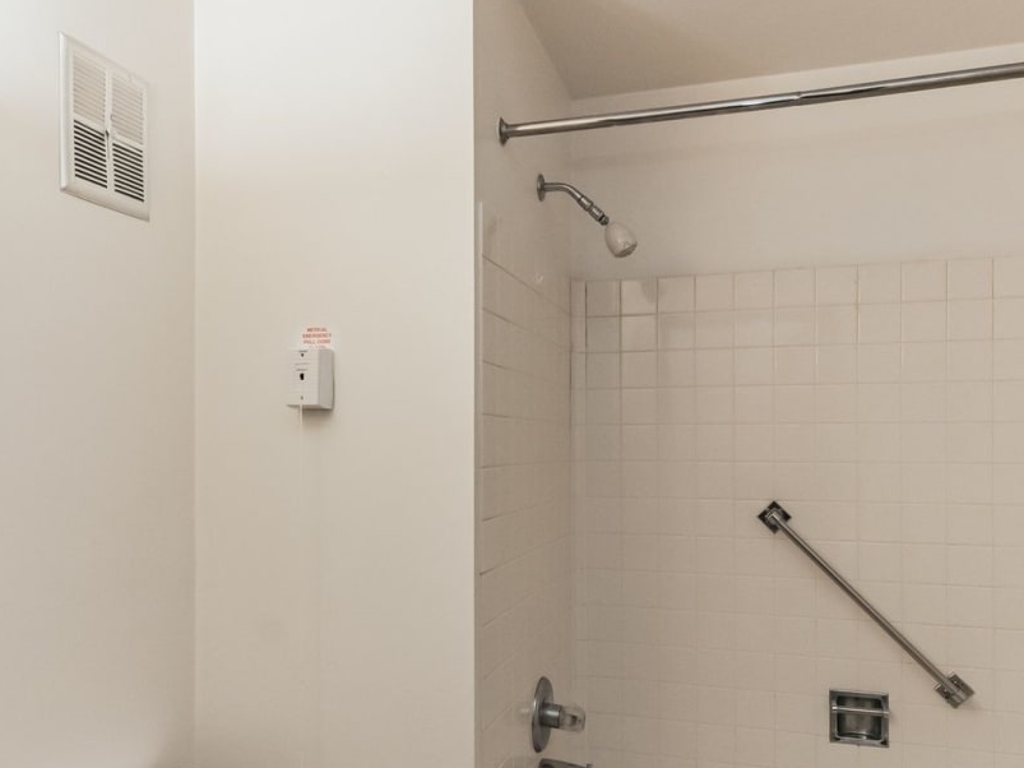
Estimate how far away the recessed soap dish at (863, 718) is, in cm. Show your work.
Endpoints: (828, 718), (890, 718)
Actual size ≈ 15.5 cm
Apparent size = 890 - 828 = 62 px
Focal length ≈ 980 px
Distance from the camera = focal length * actual size / apparent size = 980 * 15.5 / 62 = 245.0 cm
